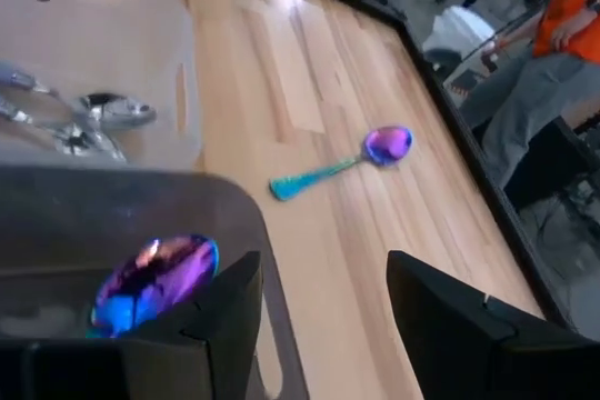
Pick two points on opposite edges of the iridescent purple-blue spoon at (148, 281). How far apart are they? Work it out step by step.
Actual size ≈ 6.7 cm
Endpoints: (90, 312), (218, 246)
Size in the image = √((218 - 90)² + (312 - 246)²) = 144 px
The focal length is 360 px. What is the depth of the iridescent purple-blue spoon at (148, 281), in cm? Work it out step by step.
Distance = focal length · actual size / size in the image = 360 · 6.7 / 144 = 16.8 cm
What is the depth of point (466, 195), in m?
0.467
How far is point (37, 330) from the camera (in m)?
0.169
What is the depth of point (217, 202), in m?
0.178
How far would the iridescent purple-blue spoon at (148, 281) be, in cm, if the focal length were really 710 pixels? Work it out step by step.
Distance = focal length · actual size / size in the image = 710 · 6.7 / 144 = 33.0 cm
